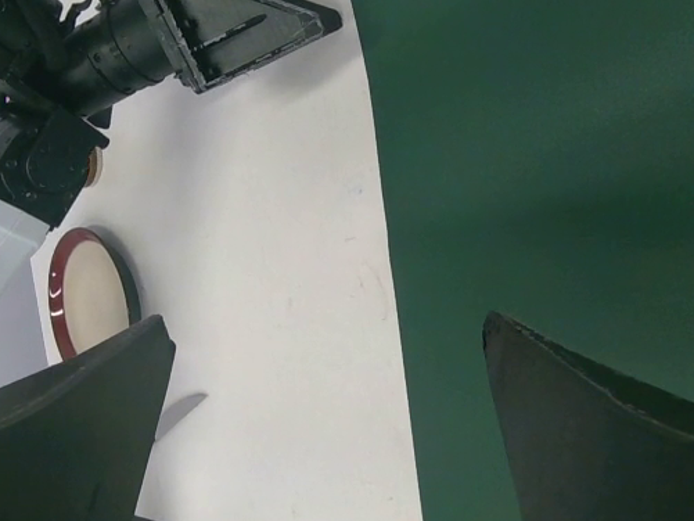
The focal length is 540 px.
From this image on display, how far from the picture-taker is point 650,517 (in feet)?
0.238

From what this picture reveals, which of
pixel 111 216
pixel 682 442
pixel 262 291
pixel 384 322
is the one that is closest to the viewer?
pixel 682 442

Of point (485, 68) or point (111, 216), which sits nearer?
point (485, 68)

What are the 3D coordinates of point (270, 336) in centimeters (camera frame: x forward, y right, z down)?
(47.1, -6.7, 6.6)

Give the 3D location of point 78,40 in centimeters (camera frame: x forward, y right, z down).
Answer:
(35.1, -17.8, -14.6)

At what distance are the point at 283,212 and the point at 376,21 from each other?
16.3 centimetres

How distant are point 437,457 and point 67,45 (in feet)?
1.237

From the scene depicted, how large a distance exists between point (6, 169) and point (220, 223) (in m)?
0.192

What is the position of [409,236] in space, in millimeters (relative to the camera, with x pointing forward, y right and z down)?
(376, 43, -17)

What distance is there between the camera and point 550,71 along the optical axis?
0.308 meters

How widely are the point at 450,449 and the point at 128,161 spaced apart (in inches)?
17.63

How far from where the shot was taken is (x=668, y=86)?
0.274 m

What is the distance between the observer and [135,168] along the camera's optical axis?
1.895ft

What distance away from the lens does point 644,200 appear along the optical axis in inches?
11.21

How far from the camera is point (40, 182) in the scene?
352 mm

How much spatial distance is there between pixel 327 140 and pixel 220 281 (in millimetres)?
179

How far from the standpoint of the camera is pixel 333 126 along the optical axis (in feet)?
1.338

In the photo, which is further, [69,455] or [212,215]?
[212,215]

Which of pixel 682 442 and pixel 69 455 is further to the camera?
pixel 69 455

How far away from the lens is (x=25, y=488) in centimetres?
7.7

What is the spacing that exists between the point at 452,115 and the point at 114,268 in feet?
1.434

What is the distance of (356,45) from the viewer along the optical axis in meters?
0.387

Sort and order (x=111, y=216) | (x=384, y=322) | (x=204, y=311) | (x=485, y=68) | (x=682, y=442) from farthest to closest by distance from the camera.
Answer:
1. (x=111, y=216)
2. (x=204, y=311)
3. (x=384, y=322)
4. (x=485, y=68)
5. (x=682, y=442)
